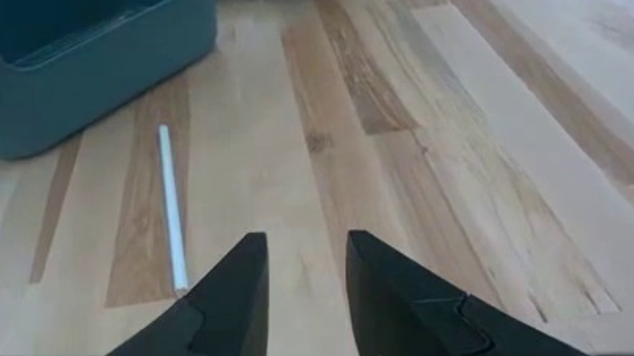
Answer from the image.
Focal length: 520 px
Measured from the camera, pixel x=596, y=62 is 43.4 centimeters away.
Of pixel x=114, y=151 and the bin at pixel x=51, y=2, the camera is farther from the bin at pixel x=51, y=2.
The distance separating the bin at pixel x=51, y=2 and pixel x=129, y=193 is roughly 27.4 centimeters.
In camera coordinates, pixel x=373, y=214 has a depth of 32.6 centimeters.
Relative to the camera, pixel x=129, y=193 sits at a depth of 35.2 centimeters.
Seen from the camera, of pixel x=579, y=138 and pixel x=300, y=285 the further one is pixel x=579, y=138.
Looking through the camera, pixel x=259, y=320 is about 8.3 centimeters away.
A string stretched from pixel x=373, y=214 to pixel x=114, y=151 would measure 20.7 centimeters.
